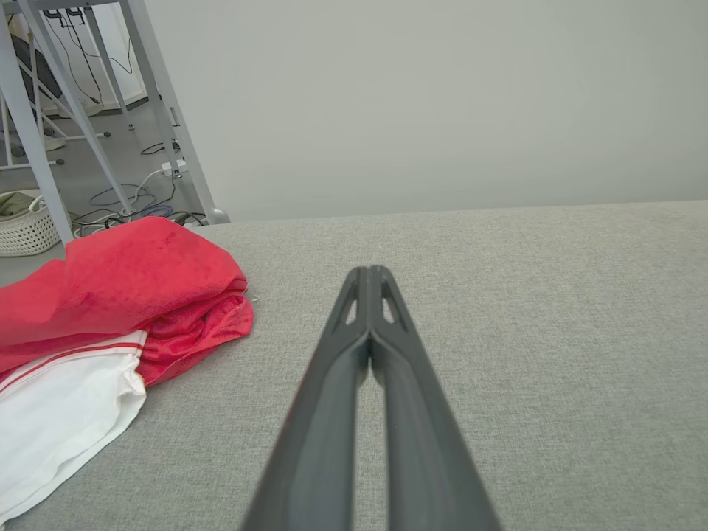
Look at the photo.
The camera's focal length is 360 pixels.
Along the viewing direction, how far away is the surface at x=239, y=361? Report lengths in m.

The range from the camera to the surface at x=239, y=361 is 0.289 m.

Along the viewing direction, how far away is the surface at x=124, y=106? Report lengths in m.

The range from the camera to the surface at x=124, y=106 is 2.299 m.

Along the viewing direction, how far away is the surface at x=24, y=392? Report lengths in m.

The range from the camera to the surface at x=24, y=392 is 0.257 m.

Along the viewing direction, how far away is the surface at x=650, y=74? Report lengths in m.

The range from the camera to the surface at x=650, y=74 is 0.507 m.

